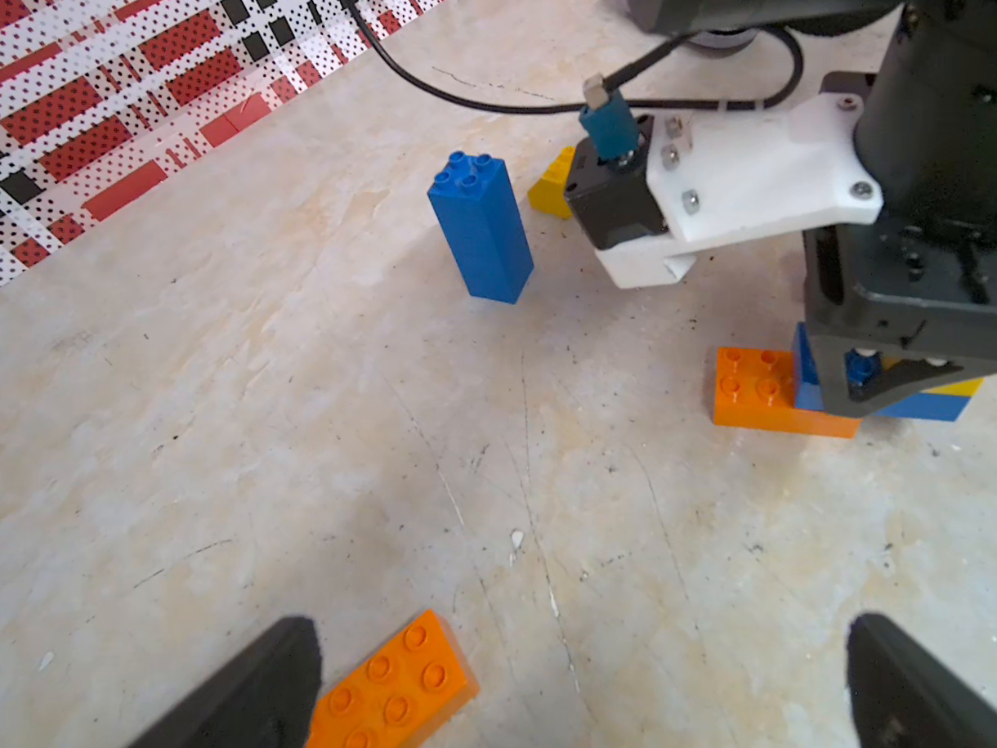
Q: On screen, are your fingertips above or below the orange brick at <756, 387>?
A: The fingertips appear below the orange brick at <756, 387> in the 2D image.
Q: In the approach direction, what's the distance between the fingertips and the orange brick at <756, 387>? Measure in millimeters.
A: About 155 millimeters along the axis.
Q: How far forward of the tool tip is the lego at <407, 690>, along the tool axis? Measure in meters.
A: Approximately 0.064 meters.
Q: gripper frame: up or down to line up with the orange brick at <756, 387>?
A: Move down.
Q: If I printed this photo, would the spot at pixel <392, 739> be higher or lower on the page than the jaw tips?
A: The spot at pixel <392, 739> is lower in the photo.
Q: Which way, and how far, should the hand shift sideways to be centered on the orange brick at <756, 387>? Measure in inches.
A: Estimate: 3.3 inches right.
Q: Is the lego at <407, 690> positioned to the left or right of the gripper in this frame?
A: Hmm, left.
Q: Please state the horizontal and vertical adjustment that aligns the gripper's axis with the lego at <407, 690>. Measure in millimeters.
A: Move 63 millimeters left and 115 millimeters down.
